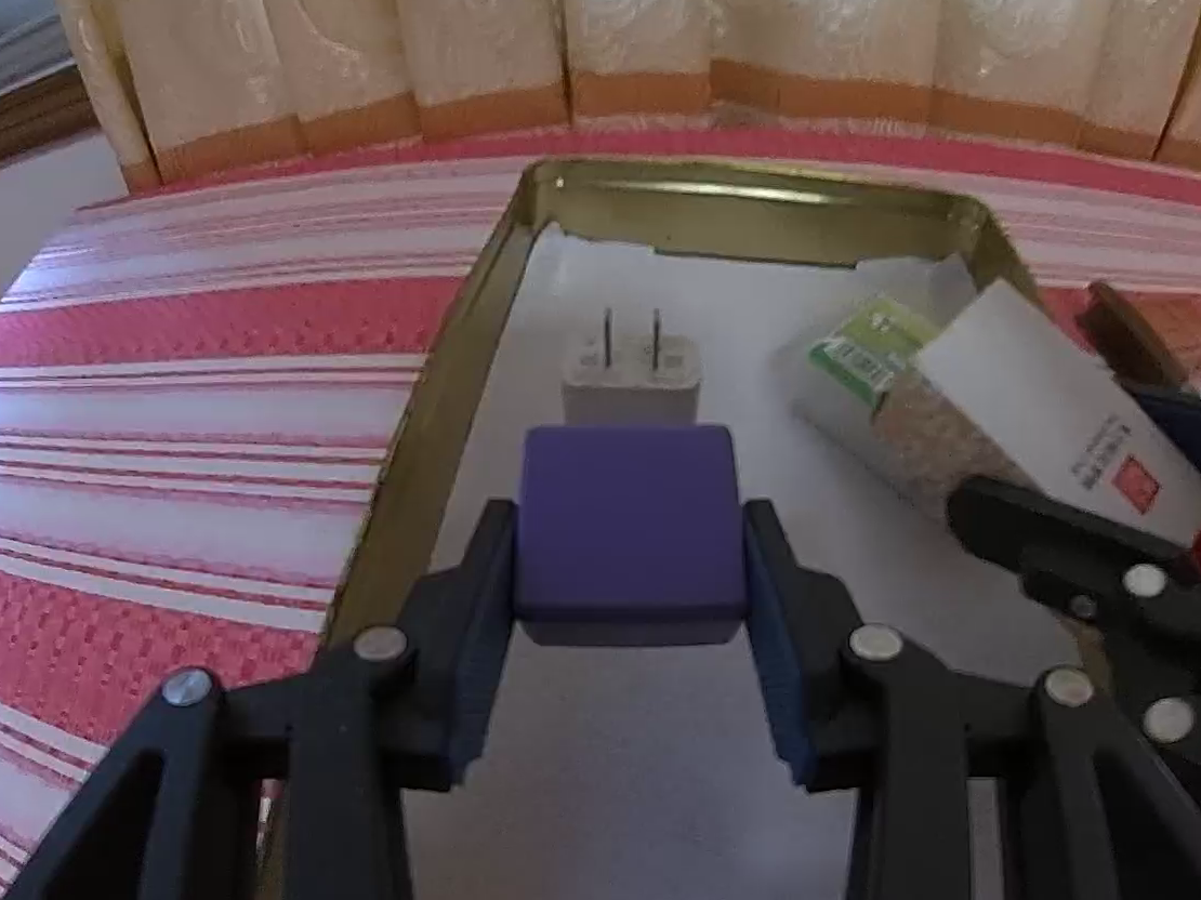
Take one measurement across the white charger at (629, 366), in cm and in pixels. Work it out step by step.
True size ≈ 3.7 cm
Endpoints: (563, 366), (700, 366)
Size in pixels = 700 − 563 = 137 px
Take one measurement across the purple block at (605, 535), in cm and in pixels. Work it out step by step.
True size ≈ 3.8 cm
Endpoints: (517, 535), (742, 535)
Size in pixels = 742 − 517 = 225 px
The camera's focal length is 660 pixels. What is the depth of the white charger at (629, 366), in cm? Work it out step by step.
Distance = focal length × true size ÷ size in pixels = 660 × 3.7 ÷ 137 = 17.8 cm
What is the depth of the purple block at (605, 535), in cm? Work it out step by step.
Distance = focal length × true size ÷ size in pixels = 660 × 3.8 ÷ 225 = 11.1 cm
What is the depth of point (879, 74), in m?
0.383
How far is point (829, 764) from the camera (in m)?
0.064
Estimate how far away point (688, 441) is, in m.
0.118
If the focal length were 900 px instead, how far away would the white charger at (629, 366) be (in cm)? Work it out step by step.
Distance = focal length × true size ÷ size in pixels = 900 × 3.7 ÷ 137 = 24.3 cm
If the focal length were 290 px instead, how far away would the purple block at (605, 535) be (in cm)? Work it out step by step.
Distance = focal length × true size ÷ size in pixels = 290 × 3.8 ÷ 225 = 4.9 cm
